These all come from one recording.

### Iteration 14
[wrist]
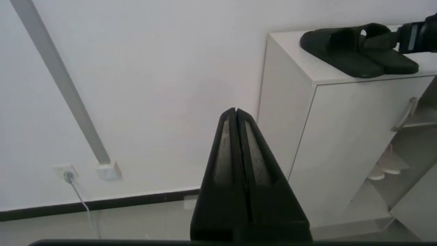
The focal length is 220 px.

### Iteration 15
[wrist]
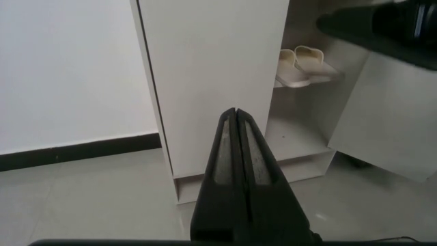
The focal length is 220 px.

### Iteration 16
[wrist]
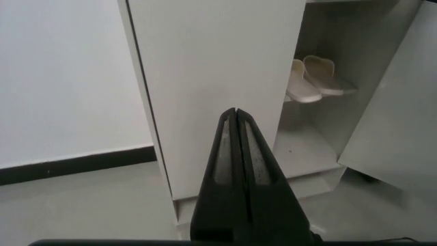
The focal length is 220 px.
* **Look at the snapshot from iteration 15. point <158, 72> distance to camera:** 441 mm.
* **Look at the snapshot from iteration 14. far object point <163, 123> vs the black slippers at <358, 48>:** Point <163, 123>.
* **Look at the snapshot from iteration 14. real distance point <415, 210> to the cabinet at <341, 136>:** 640 mm.
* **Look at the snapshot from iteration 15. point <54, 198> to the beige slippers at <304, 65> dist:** 959 mm.
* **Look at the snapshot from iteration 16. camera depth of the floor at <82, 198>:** 786 mm.
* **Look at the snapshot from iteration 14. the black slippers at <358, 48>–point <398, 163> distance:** 626 mm.
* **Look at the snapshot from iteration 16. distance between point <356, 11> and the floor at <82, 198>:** 1040 mm.
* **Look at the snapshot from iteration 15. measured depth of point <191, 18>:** 398 mm.
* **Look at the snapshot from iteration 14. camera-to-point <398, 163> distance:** 880 mm.
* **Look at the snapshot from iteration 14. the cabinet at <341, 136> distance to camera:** 554 mm.
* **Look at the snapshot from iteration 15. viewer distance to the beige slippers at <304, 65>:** 677 mm.
